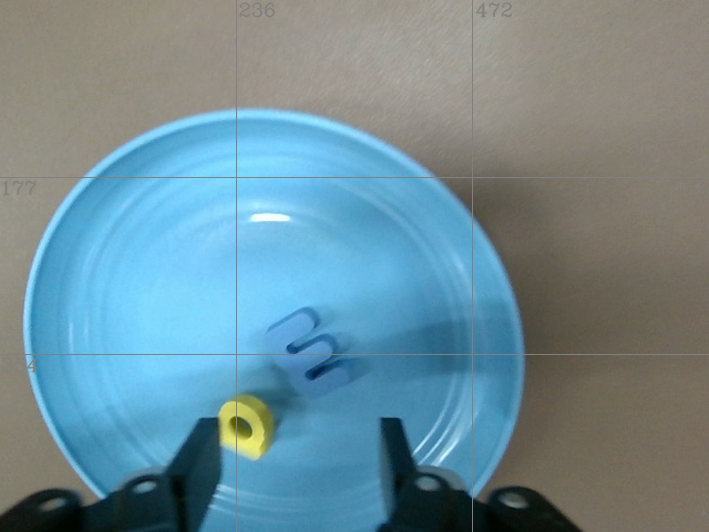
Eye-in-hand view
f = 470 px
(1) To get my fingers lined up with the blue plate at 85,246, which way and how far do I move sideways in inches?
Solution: Roughly 3.5 inches to the left.
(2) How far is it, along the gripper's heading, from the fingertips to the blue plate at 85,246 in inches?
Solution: About 1.2 inches.
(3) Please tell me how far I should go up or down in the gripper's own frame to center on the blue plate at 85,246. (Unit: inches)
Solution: Moving 2.6 inches up aligns it.
